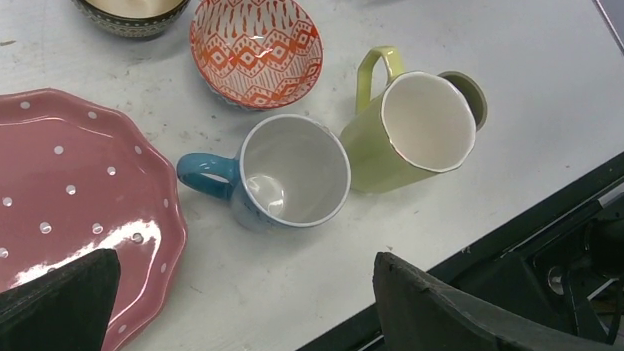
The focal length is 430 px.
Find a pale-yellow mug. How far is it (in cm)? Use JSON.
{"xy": [407, 136], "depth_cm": 36.6}
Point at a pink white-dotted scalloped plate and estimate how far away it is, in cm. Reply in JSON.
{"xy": [33, 183], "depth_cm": 30.2}
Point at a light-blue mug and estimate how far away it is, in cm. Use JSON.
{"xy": [284, 186], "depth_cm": 39.0}
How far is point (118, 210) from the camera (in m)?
0.310
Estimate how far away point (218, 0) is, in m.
0.374
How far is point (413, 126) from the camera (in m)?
0.360
